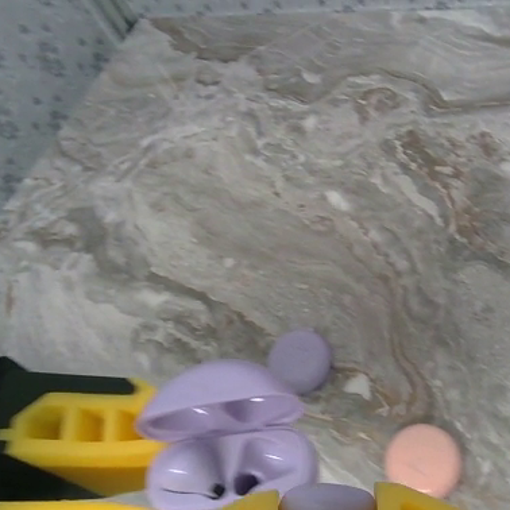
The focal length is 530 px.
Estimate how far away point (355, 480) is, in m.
0.359
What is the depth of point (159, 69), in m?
0.670
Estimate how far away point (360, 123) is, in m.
0.510
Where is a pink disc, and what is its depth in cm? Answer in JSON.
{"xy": [422, 456], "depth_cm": 33.2}
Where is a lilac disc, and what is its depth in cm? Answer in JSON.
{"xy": [300, 356], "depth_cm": 39.4}
